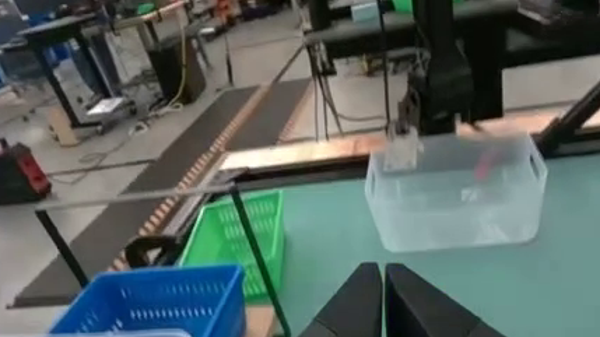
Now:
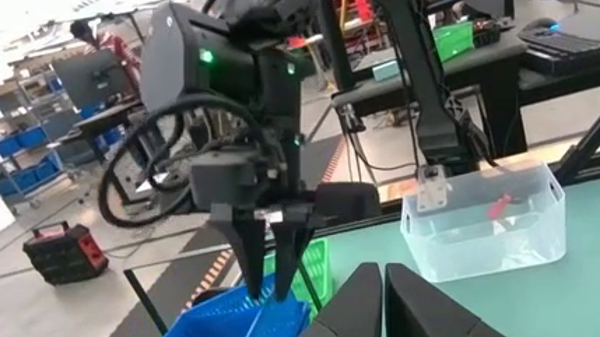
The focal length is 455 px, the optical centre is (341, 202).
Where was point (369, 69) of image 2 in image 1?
[348, 8]
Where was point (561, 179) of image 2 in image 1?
[543, 153]
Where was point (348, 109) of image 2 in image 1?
[321, 49]
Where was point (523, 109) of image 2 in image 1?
[505, 72]
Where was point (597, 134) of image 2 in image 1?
[586, 109]
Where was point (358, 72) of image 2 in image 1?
[335, 9]
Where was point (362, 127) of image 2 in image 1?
[333, 72]
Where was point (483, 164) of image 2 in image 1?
[459, 126]
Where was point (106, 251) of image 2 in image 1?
[50, 174]
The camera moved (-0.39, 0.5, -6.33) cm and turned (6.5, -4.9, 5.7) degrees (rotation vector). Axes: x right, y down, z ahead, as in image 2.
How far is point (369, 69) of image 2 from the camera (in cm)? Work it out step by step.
Match in image 1: (348, 8)
Lens distortion: small
Corrected for the turn = (348, 8) rotated by (-6.5, 4.9, -5.7) degrees = (370, 64)
Disparity in y = 64 − 69 = -5 px, too small to triangulate
Depth ≈ 117.5 cm
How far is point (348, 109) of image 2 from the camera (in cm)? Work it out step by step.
Match in image 1: (321, 49)
Lens distortion: small
Corrected for the turn = (321, 49) rotated by (-6.5, 4.9, -5.7) degrees = (348, 105)
Disparity in y = 105 − 109 = -4 px, too small to triangulate
Depth ≈ 116.2 cm
